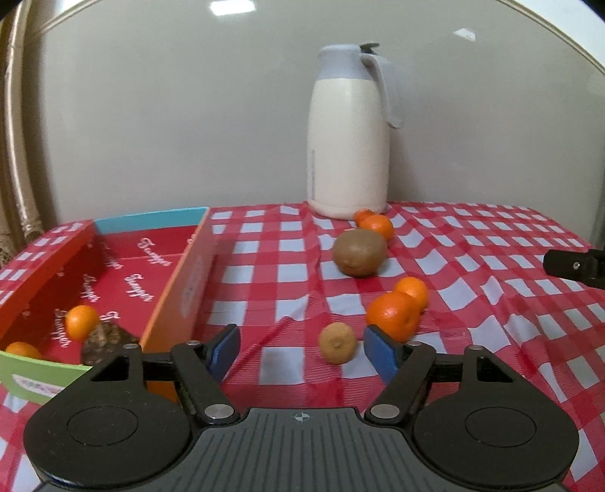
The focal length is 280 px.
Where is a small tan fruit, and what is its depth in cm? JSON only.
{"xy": [337, 343], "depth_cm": 17.7}
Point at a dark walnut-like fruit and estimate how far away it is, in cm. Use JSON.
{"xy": [108, 339], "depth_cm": 15.8}
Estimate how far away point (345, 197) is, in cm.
40.1
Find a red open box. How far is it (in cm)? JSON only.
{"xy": [125, 265], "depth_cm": 30.4}
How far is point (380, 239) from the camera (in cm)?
27.7
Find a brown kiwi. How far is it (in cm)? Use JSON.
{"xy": [359, 253], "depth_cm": 26.5}
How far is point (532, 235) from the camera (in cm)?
37.3
